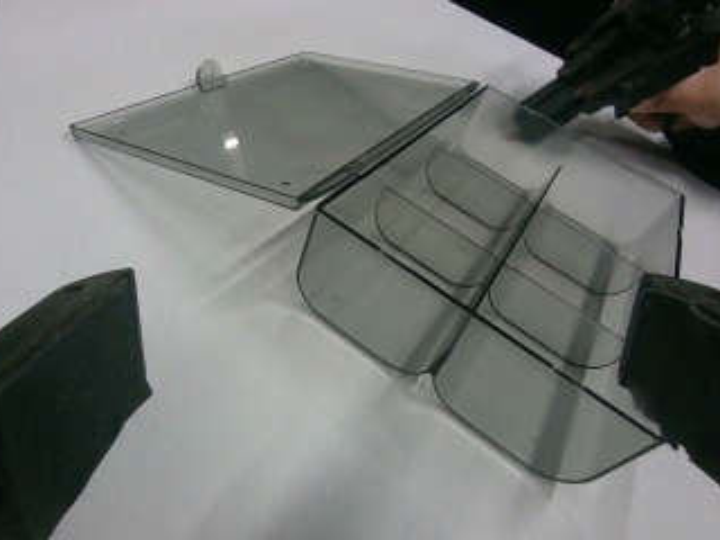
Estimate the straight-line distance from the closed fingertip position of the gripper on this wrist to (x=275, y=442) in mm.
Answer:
69

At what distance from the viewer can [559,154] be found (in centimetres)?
28.6

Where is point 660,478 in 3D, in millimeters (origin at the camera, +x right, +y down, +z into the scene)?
(113, 78, 188)

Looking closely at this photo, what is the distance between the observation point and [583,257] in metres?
0.276

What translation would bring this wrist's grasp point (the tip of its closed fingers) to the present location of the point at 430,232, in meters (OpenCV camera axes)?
(0.031, -0.021, 0.133)

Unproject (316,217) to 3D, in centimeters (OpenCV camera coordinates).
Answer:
(-1.5, -1.7, 16.0)

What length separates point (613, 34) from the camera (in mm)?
339

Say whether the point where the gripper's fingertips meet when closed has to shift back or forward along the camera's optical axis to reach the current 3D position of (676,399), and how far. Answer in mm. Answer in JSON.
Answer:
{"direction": "back", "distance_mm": 35}

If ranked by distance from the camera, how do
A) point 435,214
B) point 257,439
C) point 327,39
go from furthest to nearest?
point 327,39 > point 435,214 > point 257,439

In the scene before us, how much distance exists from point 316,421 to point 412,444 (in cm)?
3.4

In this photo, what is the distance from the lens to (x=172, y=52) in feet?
0.943

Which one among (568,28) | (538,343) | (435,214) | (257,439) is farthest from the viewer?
(568,28)

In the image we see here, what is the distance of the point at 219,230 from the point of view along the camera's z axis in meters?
0.201

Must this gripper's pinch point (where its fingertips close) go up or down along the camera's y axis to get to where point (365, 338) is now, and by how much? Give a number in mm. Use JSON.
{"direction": "down", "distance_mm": 23}

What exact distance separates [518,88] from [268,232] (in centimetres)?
32.1

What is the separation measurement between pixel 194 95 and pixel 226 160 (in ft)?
0.189

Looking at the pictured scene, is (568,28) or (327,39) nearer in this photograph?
(327,39)

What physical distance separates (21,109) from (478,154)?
0.248 meters

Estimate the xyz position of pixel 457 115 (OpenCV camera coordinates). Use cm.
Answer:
(5.1, -8.1, 26.0)

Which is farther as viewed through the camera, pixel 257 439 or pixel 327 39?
pixel 327 39

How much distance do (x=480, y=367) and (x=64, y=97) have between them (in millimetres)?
224

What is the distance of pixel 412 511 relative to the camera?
14.8 cm

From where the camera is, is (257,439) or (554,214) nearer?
(257,439)

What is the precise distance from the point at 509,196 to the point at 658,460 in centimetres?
15.7

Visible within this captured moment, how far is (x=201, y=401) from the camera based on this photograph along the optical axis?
0.149 m

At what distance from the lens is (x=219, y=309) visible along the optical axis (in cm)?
17.4

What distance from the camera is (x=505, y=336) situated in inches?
5.73
